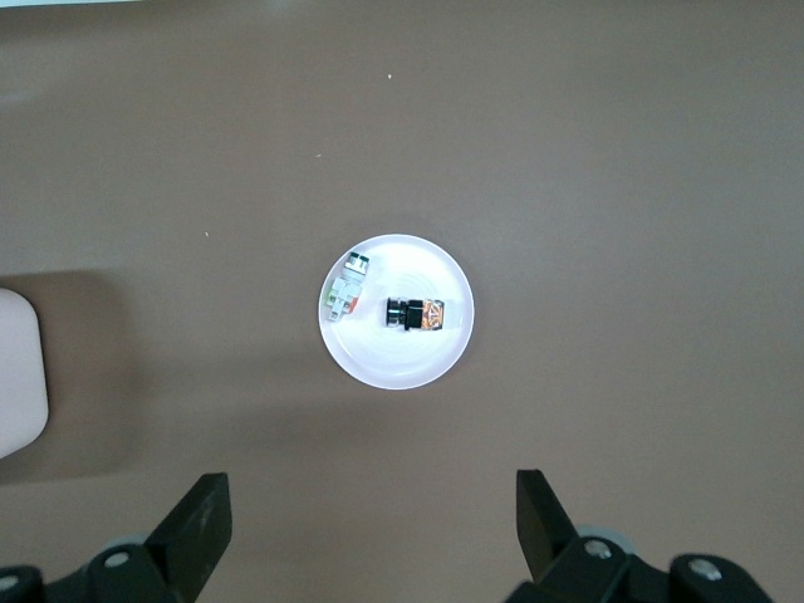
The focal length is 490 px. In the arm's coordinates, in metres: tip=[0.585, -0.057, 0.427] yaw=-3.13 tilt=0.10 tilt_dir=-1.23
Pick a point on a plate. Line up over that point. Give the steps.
Plate: at (383, 357)
Going straight down, the gripper lands at: (405, 346)
Error right in the picture ≈ -0.026 m
Error up in the picture ≈ -0.014 m
Picture right, in the arm's axes = (cos(yaw), sin(yaw)) = (cos(-3.13), sin(-3.13)) = (-1.000, -0.012)
Picture up, in the arm's axes = (-sin(yaw), cos(yaw)) = (0.012, -1.000)
Move = error right × picture right + error up × picture up = -0.026 × (-1.000, -0.012) + (-0.014) × (0.012, -1.000) = (0.026, 0.014) m
New position = tip + move = (0.585, -0.057) + (0.026, 0.014) = (0.611, -0.043) m
Distance to move = √(0.026² + 0.014²) = 0.030 m
Lined up already (within 0.02 m)? 0.030 ≥ 0.02, so no
